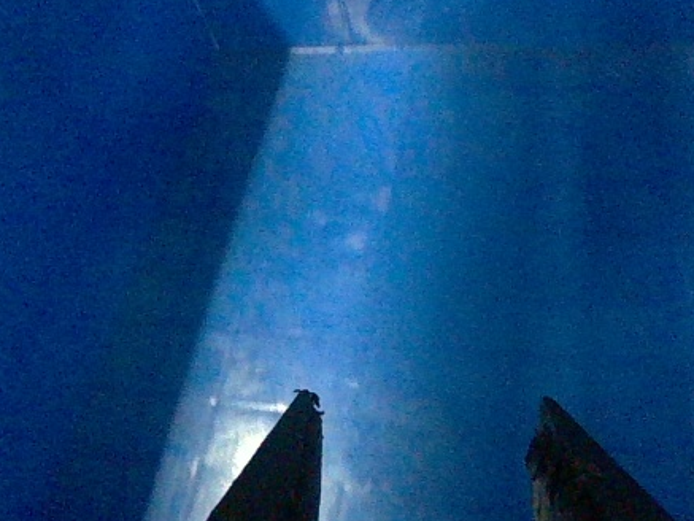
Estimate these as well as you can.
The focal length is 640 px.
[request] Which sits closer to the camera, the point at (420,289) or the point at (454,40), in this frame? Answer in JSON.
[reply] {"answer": "point at (420,289)"}
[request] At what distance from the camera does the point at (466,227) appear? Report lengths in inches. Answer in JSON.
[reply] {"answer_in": 12.0}
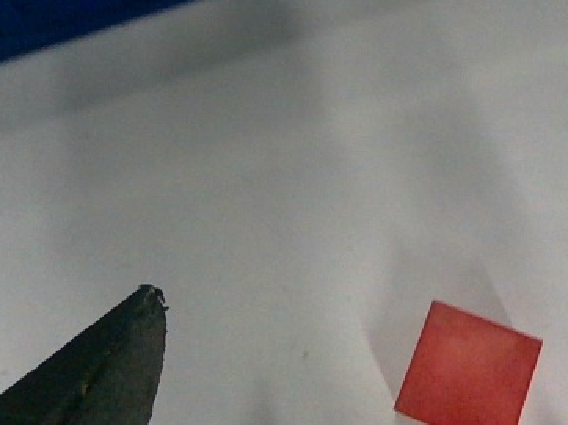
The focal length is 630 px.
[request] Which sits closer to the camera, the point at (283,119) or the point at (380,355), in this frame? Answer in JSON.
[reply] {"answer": "point at (380,355)"}
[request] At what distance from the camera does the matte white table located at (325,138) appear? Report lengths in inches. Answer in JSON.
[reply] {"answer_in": 10.0}
